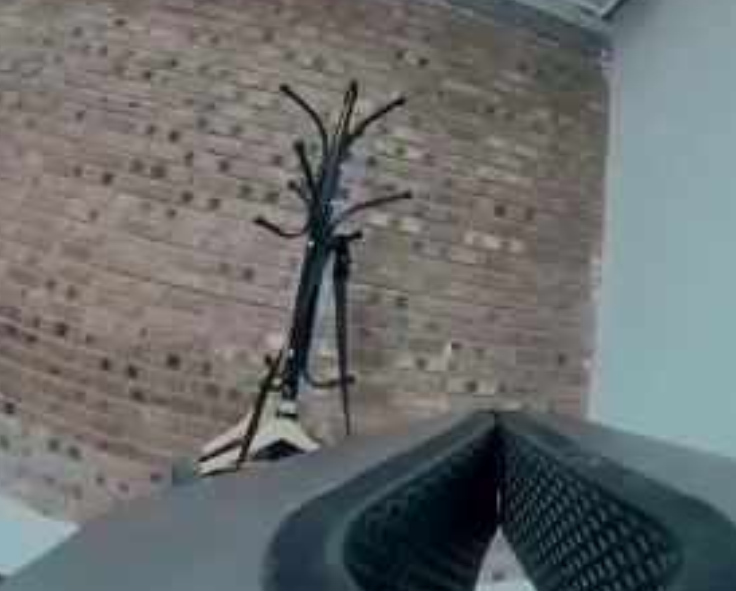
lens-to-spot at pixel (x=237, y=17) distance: 1.22 metres
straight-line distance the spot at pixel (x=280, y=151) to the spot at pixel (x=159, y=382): 0.76 metres
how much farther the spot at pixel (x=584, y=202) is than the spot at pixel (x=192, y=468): 0.41 metres
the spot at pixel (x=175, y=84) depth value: 1.20 metres
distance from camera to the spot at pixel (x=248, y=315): 1.20 metres
